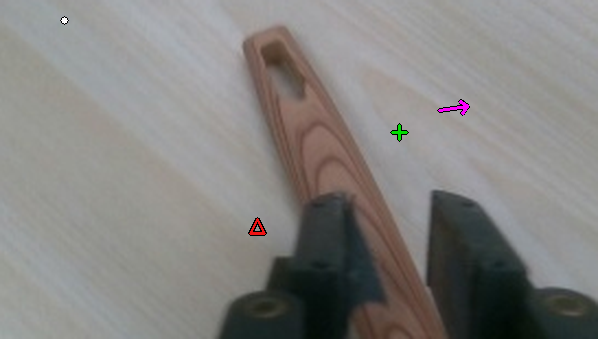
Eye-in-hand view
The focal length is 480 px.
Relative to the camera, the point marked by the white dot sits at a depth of 0.176 m.
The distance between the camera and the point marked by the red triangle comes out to 0.155 m.
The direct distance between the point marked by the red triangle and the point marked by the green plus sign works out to 0.056 m.
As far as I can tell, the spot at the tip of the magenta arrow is 0.157 m from the camera.
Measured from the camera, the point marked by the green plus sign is 0.157 m away.
